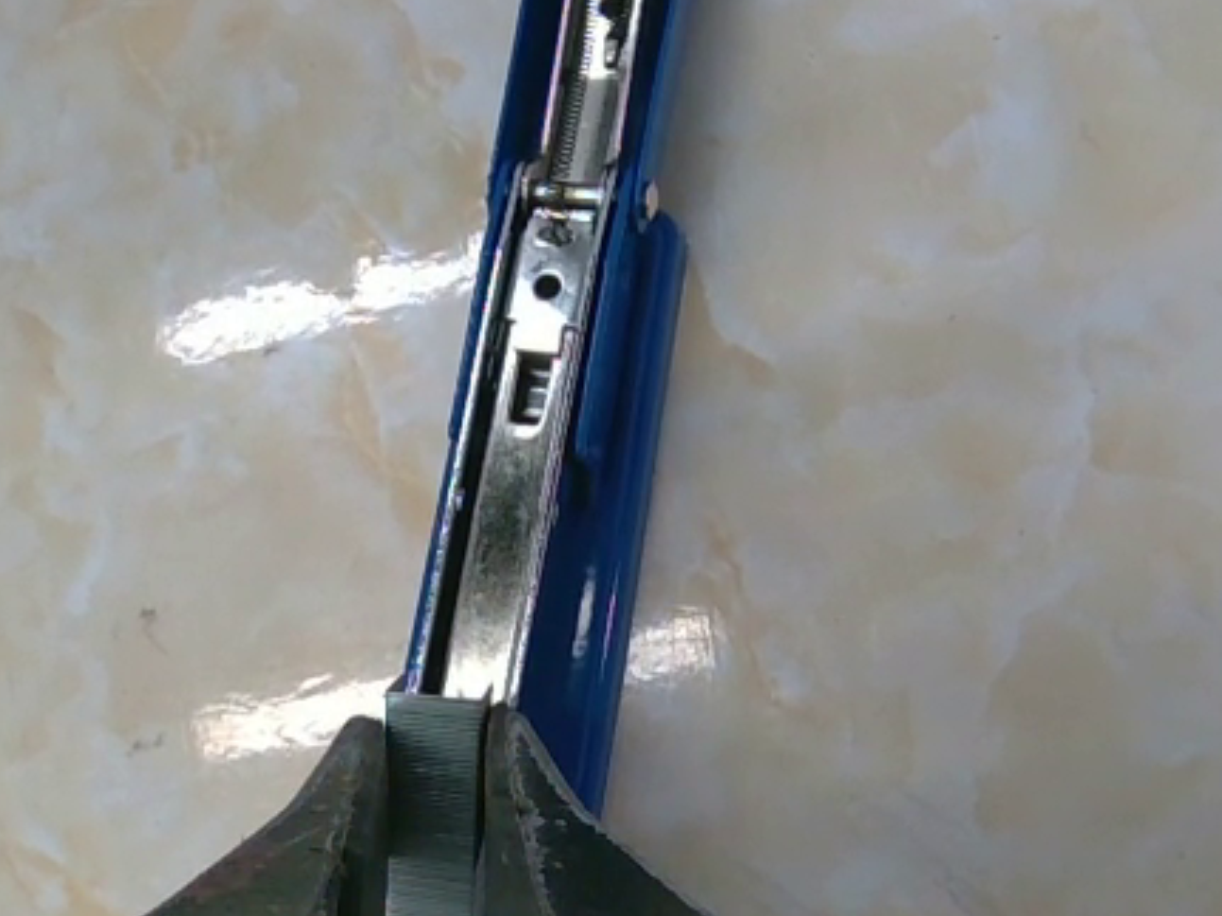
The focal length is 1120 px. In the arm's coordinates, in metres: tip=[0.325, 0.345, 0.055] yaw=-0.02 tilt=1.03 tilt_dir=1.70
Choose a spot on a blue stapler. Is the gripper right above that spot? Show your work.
Blue stapler: pixel (531, 577)
Going straight down, the gripper lands at: (442, 744)
Error right in the image: about 0.011 m
Error up in the image: about 0.023 m
Image right, in the arm's axes = (cos(yaw), sin(yaw)) = (cos(-0.02), sin(-0.02)) = (1.000, -0.020)
Image up, in the arm's axes = (-sin(yaw), cos(yaw)) = (0.020, 1.000)
Move = error right * image right + error up * image up = 0.011 * (1.000, -0.020) + 0.023 * (0.020, 1.000) = (0.011, 0.023) m
Target = tip + move = (0.325, 0.345) + (0.011, 0.023) = (0.336, 0.368) m
Distance to move = sqrt(0.011^2 + 0.023^2) = 0.025 m
Lined up (within 0.02 m)? 0.025 >= 0.02, so no
